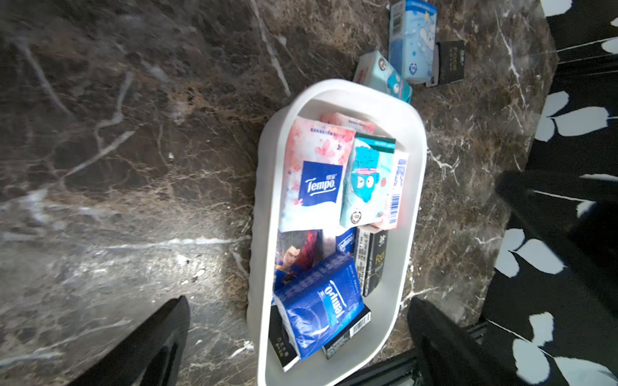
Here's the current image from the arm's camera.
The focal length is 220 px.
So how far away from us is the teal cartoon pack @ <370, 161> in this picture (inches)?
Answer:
6.8 in
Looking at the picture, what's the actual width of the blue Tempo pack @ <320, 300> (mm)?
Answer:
71 mm
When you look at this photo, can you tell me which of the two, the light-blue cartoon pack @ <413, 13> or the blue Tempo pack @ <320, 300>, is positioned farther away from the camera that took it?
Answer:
The light-blue cartoon pack
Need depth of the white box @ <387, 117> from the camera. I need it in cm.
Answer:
19.8 cm
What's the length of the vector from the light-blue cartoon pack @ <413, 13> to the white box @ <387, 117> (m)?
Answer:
0.117 m
